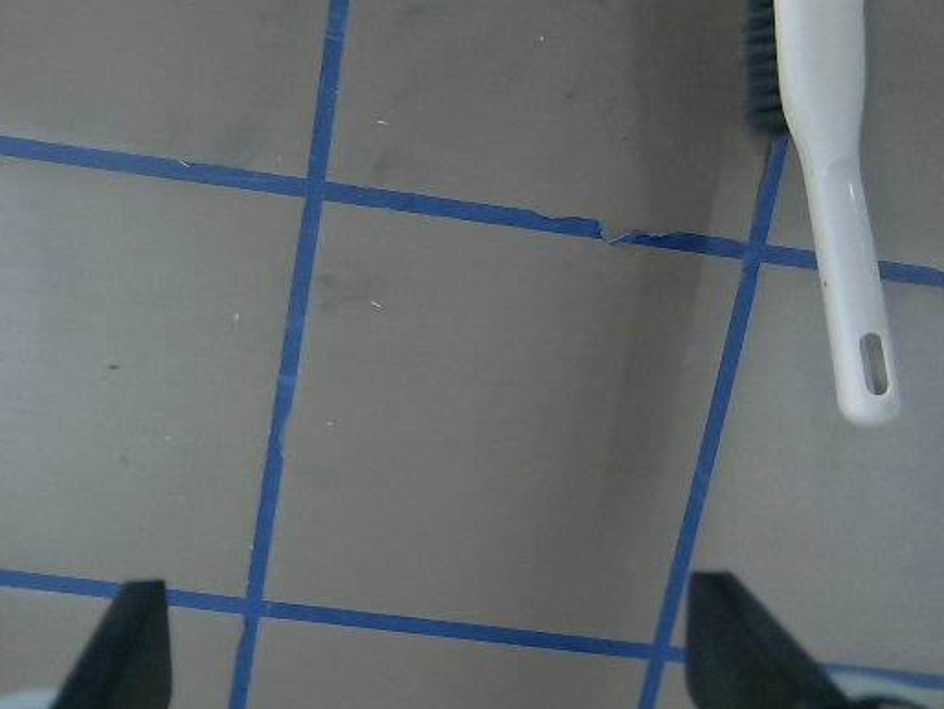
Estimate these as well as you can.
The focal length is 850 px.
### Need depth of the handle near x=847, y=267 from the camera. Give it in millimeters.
approximately 387 millimeters

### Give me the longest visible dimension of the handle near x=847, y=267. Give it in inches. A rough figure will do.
approximately 5 inches

